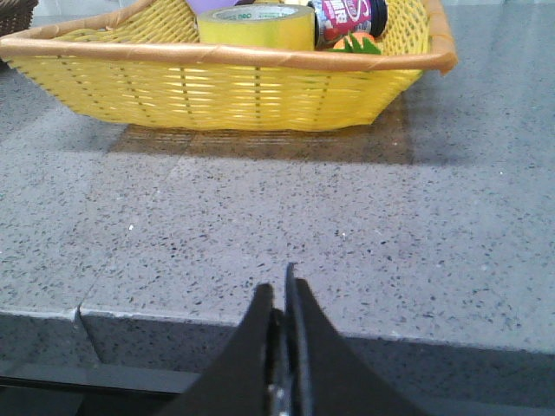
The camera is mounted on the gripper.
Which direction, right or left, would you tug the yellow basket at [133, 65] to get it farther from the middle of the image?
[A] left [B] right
[A]

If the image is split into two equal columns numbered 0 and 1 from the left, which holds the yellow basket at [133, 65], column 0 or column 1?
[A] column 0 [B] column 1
[A]

